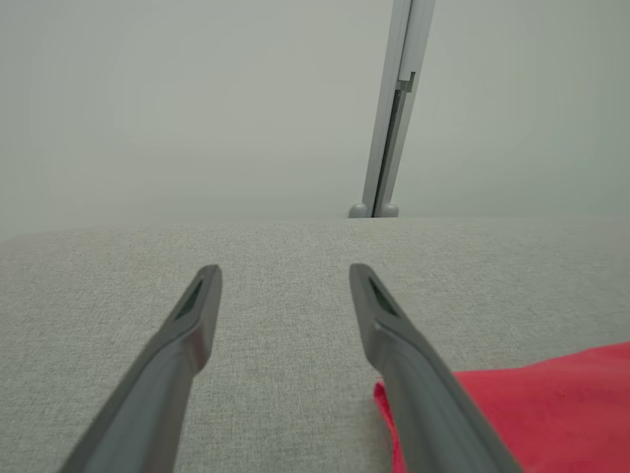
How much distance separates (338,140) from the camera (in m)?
0.668

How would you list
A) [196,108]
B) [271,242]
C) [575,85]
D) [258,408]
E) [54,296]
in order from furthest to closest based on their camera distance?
[575,85] → [196,108] → [271,242] → [54,296] → [258,408]

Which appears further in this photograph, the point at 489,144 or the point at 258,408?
the point at 489,144

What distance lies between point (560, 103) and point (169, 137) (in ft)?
2.617

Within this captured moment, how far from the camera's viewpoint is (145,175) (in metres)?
0.643

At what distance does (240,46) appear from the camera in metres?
0.558

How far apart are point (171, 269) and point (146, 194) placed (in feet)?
1.516

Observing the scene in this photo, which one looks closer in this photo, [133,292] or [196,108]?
[133,292]

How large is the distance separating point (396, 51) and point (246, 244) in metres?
0.493

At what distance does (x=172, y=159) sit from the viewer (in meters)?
0.635

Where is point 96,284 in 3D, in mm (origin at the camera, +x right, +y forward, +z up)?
(-186, 256, -41)

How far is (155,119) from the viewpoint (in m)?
0.594

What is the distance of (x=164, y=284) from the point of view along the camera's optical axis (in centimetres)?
25.8

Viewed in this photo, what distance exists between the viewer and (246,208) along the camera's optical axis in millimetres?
713

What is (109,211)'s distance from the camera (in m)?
0.668

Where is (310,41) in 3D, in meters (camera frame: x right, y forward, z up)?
(-0.009, 0.572, 0.343)

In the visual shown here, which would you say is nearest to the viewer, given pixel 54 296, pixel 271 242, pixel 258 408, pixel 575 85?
pixel 258 408

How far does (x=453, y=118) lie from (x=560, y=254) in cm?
42.3

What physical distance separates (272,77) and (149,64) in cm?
21.7

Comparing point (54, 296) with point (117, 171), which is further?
point (117, 171)

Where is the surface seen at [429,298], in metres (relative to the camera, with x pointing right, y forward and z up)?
(0.092, 0.259, -0.050)

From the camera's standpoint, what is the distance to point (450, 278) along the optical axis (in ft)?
0.939

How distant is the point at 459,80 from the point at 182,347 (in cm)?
72.1
